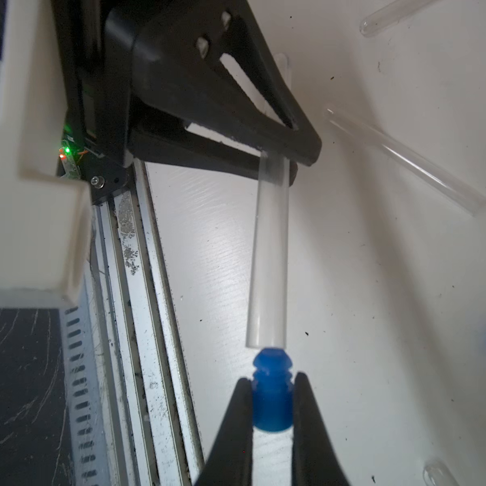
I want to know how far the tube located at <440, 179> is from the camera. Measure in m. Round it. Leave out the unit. 0.22
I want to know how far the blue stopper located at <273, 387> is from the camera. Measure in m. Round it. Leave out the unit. 0.09
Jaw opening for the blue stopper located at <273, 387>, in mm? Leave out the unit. 13
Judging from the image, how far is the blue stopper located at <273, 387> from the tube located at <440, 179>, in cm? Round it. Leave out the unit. 21
